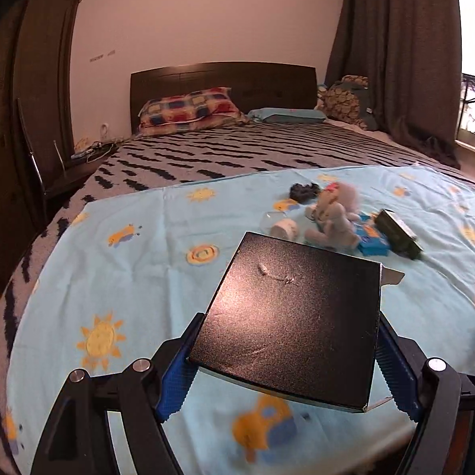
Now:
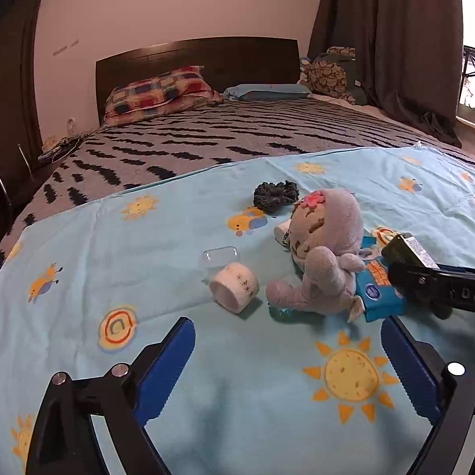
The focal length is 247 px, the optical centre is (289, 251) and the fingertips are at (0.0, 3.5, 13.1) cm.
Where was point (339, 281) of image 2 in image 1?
[345, 222]
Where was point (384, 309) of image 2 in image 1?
[373, 249]
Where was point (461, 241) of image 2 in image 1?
[434, 225]
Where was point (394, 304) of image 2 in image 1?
[380, 247]
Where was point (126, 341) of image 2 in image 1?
[212, 259]
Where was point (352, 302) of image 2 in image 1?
[353, 238]
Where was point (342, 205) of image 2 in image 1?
[349, 190]
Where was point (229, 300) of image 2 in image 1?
[283, 235]
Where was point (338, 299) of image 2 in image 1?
[345, 234]
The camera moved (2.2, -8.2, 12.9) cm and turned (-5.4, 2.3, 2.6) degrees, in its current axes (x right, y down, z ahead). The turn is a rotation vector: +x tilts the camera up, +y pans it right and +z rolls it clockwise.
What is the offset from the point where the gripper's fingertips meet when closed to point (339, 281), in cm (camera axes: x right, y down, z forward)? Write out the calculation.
In image 1: (345, 222)
Lens distortion: small
Corrected for the turn = (345, 222) rotated by (5.4, -2.3, -2.6) degrees = (334, 196)
Parallax in y = 196 − 281 = -85 px
Pixels from centre = 196 − 251 = -55 px
Depth = (focal length × move down − pixels from centre × move ahead) / parallax = (247 × (-8.2) − (-55) × 12.9) / (-85) = (-2025.4 − (-709.5)) / (-85) = -1315.9 / (-85) = 15.5 cm
Right of the camera = (x − centre x) × depth / focal length = (339 − 289) × 15.5 / 247 = 3.1 cm
Down from the camera = (y − centre y) × depth / focal length = (281 − 251) × 15.5 / 247 = 1.9 cm
Offset = (right, down, depth) − fingertips = (3.1, 1.9, 15.5) − (0.0, 3.5, 13.1) = (3.1, -1.6, 2.4) cm
Would the fingertips close on that exact spot? no
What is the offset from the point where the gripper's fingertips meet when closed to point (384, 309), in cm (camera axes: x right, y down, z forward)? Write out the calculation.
In image 1: (373, 249)
Lens distortion: small
Corrected for the turn = (373, 249) rotated by (5.4, -2.3, -2.6) degrees = (362, 222)
Parallax in y = 222 − 309 = -87 px
Pixels from centre = 222 − 251 = -29 px
Depth = (focal length × move down − pixels from centre × move ahead) / parallax = (247 × (-8.2) − (-29) × 12.9) / (-87) = (-2025.4 − (-374.1)) / (-87) = -1651.3 / (-87) = 19.0 cm
Right of the camera ≈ 7.9 cm
Down from the camera ≈ 4.8 cm
Offset = (right, down, depth) − fingertips = (7.9, 4.8, 19.0) − (0.0, 3.5, 13.1) = (7.9, 1.3, 5.9) cm
Would the fingertips close on that exact spot? no
